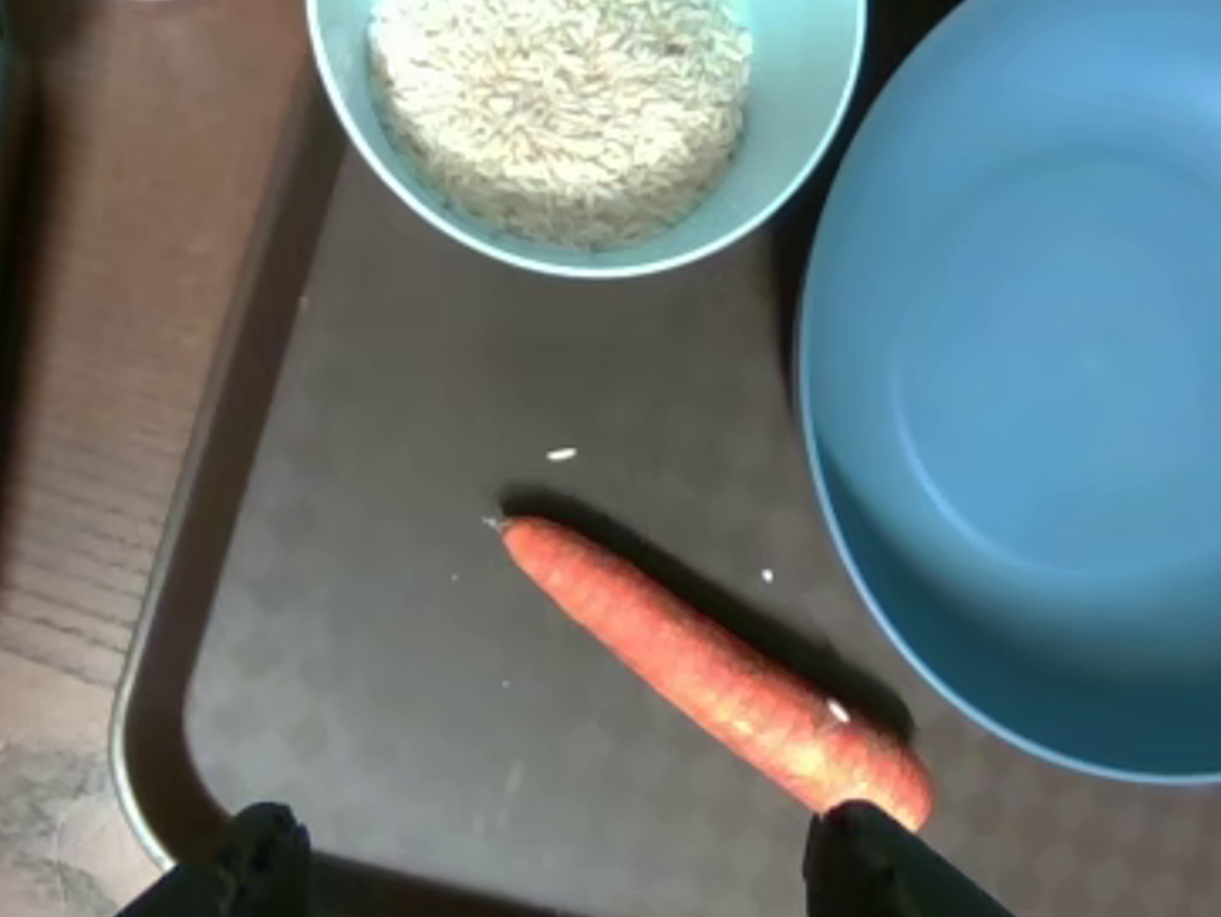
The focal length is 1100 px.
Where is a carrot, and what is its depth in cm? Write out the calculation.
Pixel: (838, 760)
Edge pixels: (508, 548), (924, 818)
Size in pixels = √((924 − 508)² + (818 − 548)²) = 496 px
Physical size ≈ 12.4 cm
Depth = focal length × physical size ÷ size in pixels = 1100 × 12.4 ÷ 496 = 27.5 cm
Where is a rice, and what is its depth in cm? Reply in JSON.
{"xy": [561, 48], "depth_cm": 26.1}
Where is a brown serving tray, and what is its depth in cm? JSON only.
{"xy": [365, 686], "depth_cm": 28.1}
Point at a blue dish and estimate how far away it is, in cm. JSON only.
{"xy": [1199, 318], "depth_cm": 29.9}
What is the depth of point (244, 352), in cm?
27.1
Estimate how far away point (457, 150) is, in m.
0.252
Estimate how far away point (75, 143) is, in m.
0.265
